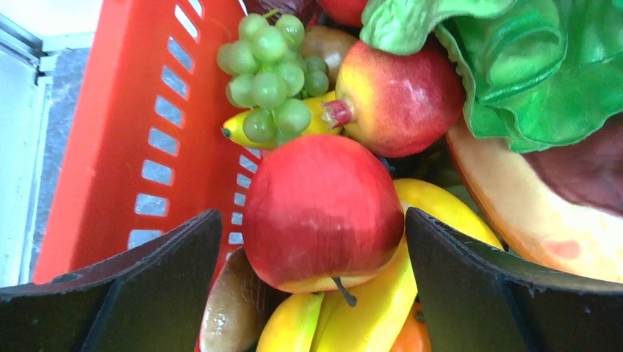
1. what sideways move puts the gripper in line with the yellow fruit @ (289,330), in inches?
0.5 inches left
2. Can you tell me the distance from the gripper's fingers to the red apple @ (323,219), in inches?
0.8 inches
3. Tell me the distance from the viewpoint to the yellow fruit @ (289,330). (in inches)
6.5 inches
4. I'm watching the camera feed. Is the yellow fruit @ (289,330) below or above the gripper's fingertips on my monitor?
below
